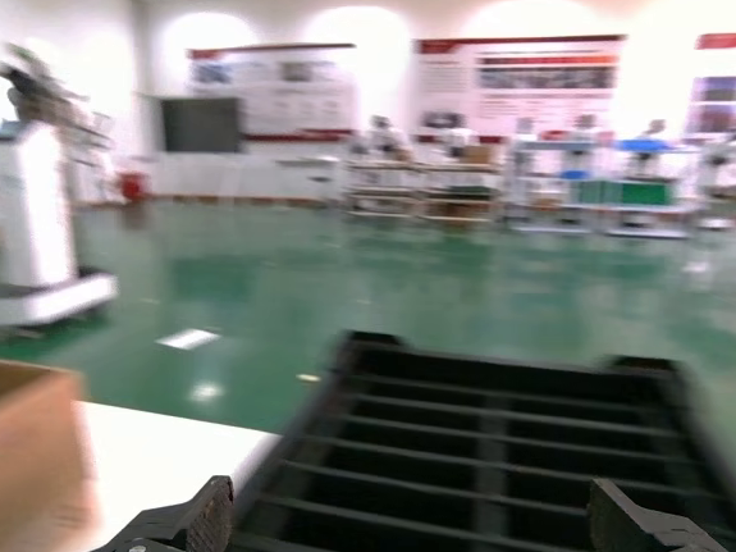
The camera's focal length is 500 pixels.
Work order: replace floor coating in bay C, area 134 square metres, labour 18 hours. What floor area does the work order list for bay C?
The work order lists an area of 134 square metres.
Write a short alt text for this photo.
A blurry view across a large room with a shiny green floor, with a black slatted rack in the foreground and equipment along the far wall.
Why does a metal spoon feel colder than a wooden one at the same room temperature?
Metal conducts heat away from your hand faster than wood does.
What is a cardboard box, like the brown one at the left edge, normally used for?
It is normally used for storing, packing or shipping goods.
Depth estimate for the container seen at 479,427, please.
0.45 m.
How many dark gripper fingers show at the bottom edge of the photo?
Two
